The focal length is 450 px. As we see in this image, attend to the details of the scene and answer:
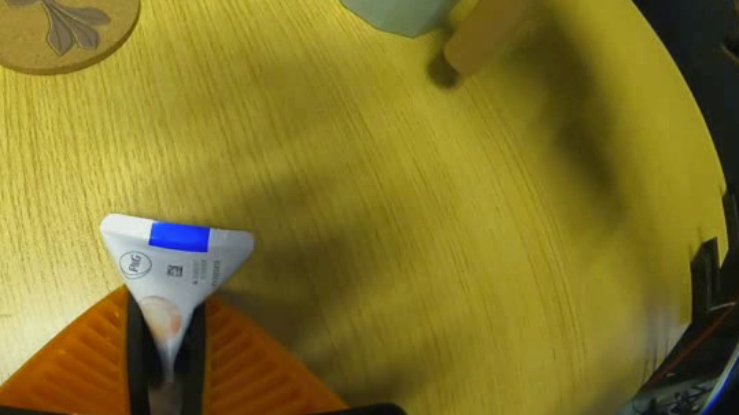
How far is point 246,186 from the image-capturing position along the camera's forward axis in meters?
0.174

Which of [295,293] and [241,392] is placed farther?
[295,293]

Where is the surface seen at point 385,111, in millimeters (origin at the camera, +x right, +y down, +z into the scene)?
(10, -53, 219)

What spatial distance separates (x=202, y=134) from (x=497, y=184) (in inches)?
6.32

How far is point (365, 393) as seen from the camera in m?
0.176

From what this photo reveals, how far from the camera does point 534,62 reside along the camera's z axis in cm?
30.2

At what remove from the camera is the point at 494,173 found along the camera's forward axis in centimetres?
24.2

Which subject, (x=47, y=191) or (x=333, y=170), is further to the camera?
(x=333, y=170)

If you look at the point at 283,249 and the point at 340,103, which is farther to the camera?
the point at 340,103

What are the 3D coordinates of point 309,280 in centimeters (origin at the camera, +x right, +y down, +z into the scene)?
(-2.3, 3.3, 17.6)

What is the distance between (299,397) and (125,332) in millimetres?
53

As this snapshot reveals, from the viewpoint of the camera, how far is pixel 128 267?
116 mm

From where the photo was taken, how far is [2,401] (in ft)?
0.210

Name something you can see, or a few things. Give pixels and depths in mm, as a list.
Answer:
- coaster (56, 14): 147 mm
- toothpaste (176, 263): 122 mm

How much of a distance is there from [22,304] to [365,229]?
0.143 m

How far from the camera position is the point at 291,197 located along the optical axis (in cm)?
18.2

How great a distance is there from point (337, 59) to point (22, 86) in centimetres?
15.7

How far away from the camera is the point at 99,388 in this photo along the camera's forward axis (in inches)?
3.19
